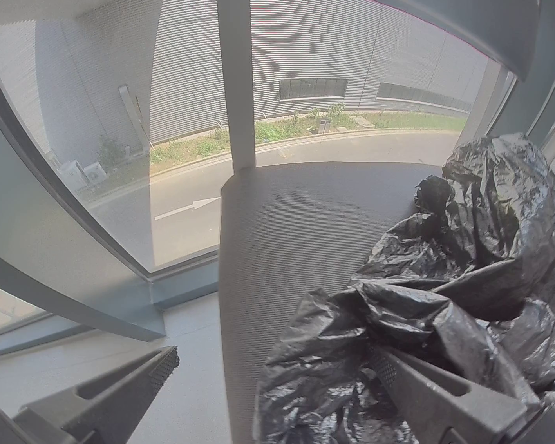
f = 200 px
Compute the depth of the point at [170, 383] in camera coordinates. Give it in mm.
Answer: 383 millimeters
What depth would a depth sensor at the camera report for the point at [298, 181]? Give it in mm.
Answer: 211 millimeters
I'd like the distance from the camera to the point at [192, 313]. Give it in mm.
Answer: 506 millimeters
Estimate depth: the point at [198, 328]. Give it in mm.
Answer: 482 millimeters
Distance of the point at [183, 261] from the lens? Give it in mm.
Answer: 534 millimeters
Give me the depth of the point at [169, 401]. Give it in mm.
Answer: 351 millimeters
